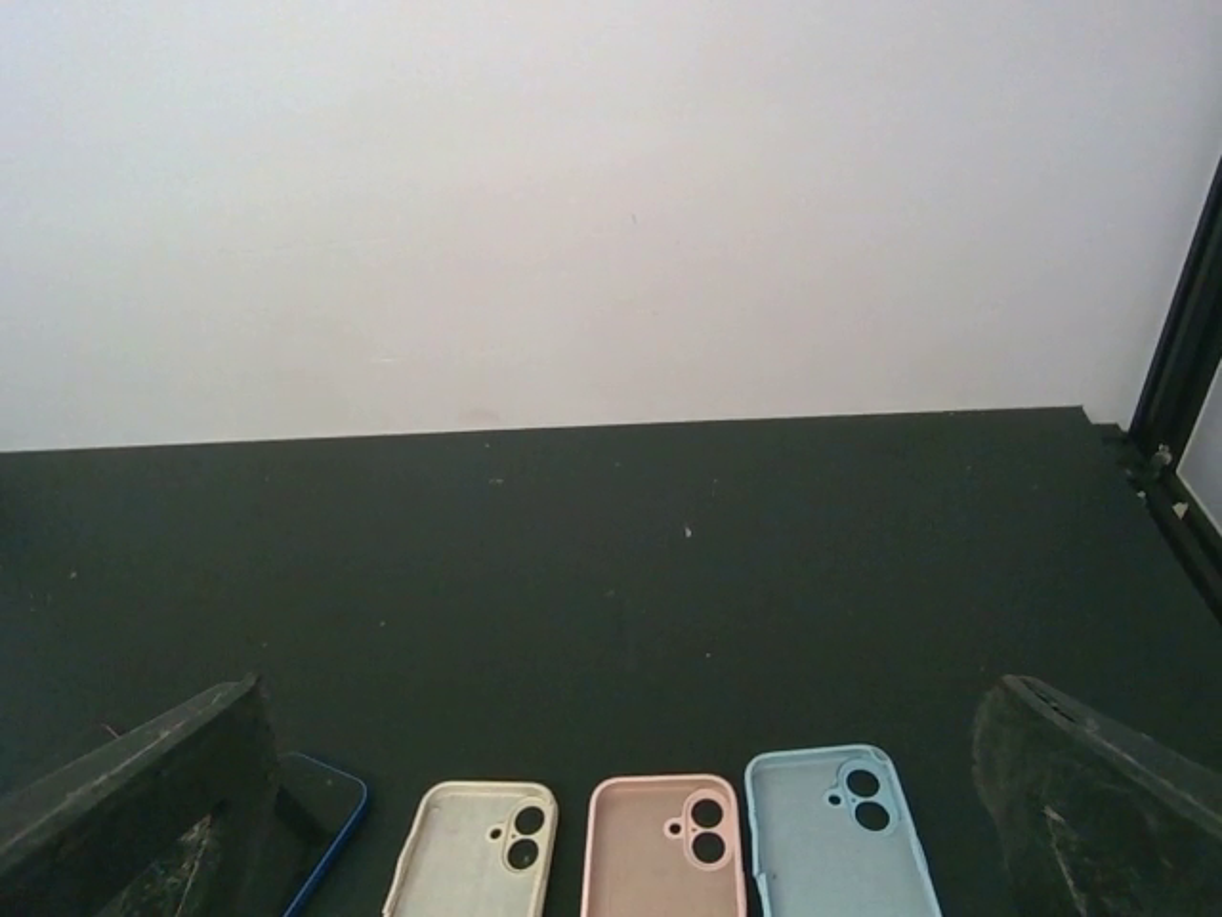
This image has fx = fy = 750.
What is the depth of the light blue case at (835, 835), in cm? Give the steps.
Actual span ≈ 7.7 cm
Opposite edges: (752, 843), (914, 829)
Span in pixels = √((914 - 752)² + (843 - 829)²) = 163 px
Distance from the camera = focal length × actual span / span in pixels = 750 × 7.7 / 163 = 35.4 cm
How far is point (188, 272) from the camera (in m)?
0.65
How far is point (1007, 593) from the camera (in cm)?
46.3
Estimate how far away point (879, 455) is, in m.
0.58
